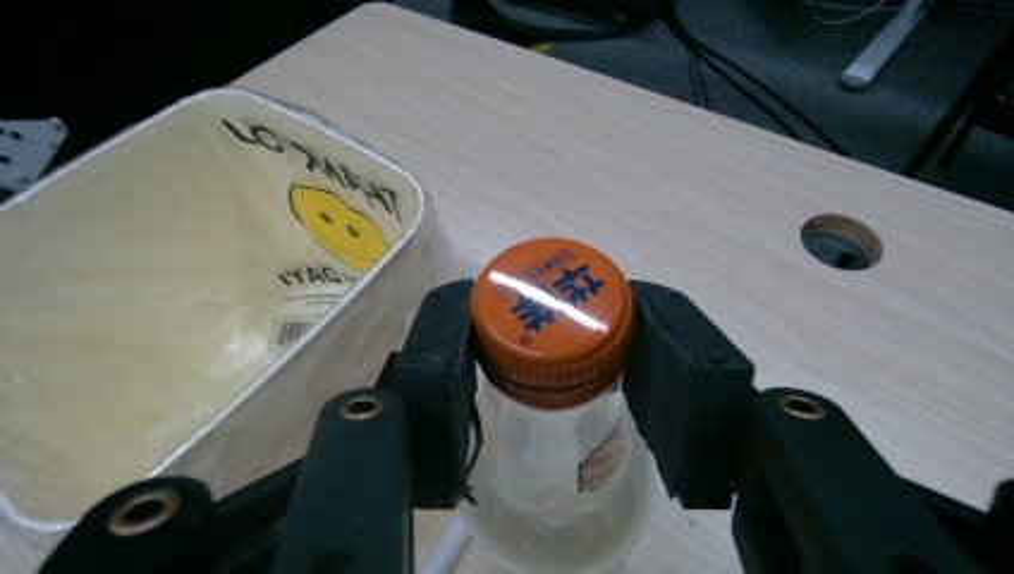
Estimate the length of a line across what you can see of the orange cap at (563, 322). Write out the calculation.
Real size ~ 2.6 cm
Opposite edges: (474, 322), (632, 322)
Size in the image = 632 - 474 = 158 px
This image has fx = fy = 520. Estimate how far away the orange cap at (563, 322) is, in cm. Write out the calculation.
Distance = focal length * real size / size in the image = 520 * 2.6 / 158 = 8.6 cm
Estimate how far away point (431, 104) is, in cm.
46.8
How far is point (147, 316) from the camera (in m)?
0.27
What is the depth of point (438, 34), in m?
0.54
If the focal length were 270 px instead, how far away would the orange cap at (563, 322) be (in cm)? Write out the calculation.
Distance = focal length * real size / size in the image = 270 * 2.6 / 158 = 4.4 cm
